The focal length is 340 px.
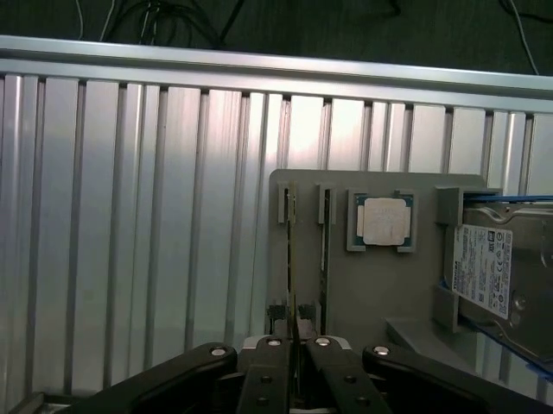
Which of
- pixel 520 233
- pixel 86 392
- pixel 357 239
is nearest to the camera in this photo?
pixel 520 233

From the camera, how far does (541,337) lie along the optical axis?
0.667ft

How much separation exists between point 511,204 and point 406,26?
3.711 feet

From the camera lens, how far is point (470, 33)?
45.34 inches

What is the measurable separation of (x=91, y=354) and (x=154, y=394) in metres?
0.32

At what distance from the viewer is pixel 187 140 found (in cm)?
33.2

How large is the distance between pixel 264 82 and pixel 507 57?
48.25 inches

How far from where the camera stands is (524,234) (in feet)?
0.72

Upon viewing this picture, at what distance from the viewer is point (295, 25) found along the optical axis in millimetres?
1134

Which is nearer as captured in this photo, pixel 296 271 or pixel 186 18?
pixel 296 271

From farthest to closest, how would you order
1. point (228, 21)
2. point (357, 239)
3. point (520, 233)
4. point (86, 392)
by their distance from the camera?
point (228, 21) > point (86, 392) > point (357, 239) > point (520, 233)

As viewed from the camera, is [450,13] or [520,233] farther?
[450,13]

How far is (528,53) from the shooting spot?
45.66 inches

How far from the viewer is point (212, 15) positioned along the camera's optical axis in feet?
3.75

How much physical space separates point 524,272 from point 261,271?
21.1 cm

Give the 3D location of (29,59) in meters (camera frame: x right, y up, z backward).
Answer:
(-0.240, 0.148, -0.329)

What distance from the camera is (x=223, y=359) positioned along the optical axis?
96 millimetres

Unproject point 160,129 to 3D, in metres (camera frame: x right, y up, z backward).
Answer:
(-0.113, 0.080, -0.334)

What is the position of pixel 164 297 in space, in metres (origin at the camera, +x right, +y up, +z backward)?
(-0.110, -0.085, -0.335)

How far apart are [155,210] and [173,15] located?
1077 millimetres

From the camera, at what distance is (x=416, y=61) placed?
1.14m

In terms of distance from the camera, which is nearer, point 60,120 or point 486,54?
point 60,120

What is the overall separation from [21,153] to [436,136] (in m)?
0.41
